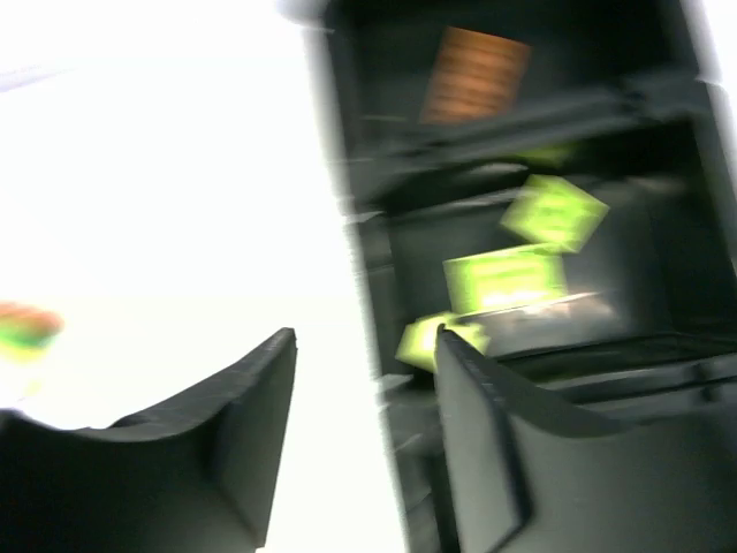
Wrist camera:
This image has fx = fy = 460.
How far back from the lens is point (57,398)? 32.0 cm
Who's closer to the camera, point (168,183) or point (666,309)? point (666,309)
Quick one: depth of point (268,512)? 10.8 cm
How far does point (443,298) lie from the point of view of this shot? 27.7 cm
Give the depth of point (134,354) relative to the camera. 31.2 cm
